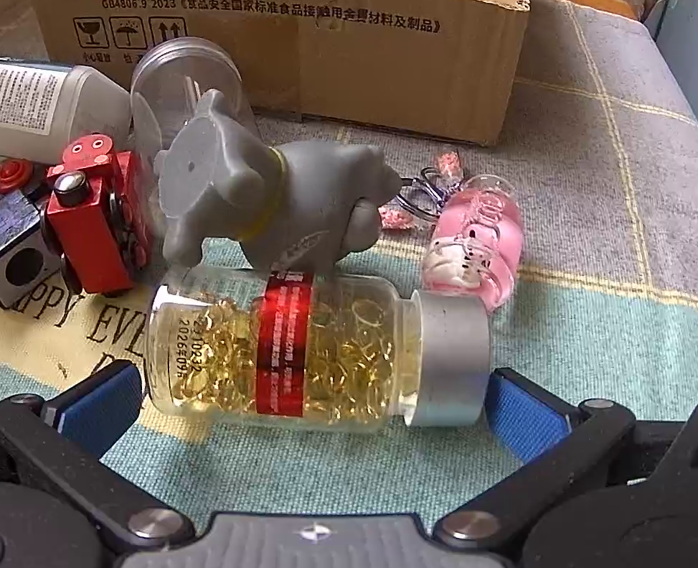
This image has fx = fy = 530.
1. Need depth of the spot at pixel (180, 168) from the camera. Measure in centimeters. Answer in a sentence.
The spot at pixel (180, 168) is at a depth of 14.8cm.
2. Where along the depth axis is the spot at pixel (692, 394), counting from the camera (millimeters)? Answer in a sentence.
From the lens, the spot at pixel (692, 394) is about 173mm away.
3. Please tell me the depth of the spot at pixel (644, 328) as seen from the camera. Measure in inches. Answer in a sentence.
The range from the camera to the spot at pixel (644, 328) is 7.6in.
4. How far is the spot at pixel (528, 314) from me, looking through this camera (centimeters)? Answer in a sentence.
The distance from the camera to the spot at pixel (528, 314) is 19.5cm.
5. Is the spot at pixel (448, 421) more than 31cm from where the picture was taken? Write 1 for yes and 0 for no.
0
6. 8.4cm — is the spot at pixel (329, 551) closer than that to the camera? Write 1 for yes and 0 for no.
1
